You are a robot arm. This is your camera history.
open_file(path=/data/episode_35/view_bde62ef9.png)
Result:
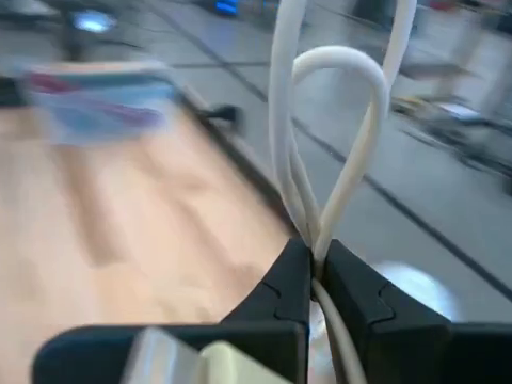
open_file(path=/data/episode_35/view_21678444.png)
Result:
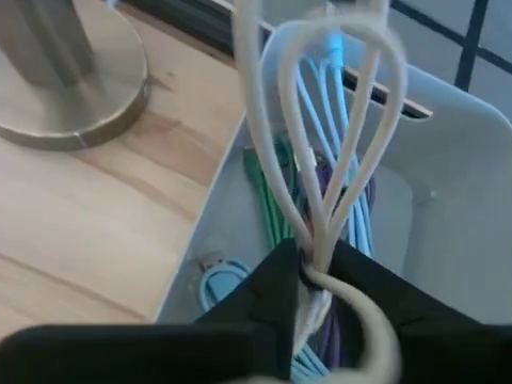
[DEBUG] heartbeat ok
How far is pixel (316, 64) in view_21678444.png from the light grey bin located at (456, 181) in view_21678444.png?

10.8 cm

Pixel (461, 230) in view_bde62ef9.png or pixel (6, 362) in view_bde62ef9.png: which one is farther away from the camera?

pixel (461, 230) in view_bde62ef9.png

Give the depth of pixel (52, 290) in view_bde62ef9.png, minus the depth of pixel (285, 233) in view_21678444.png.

13.8 cm

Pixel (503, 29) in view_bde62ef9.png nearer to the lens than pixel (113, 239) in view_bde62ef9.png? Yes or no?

no

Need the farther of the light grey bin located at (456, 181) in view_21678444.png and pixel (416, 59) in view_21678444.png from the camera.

pixel (416, 59) in view_21678444.png

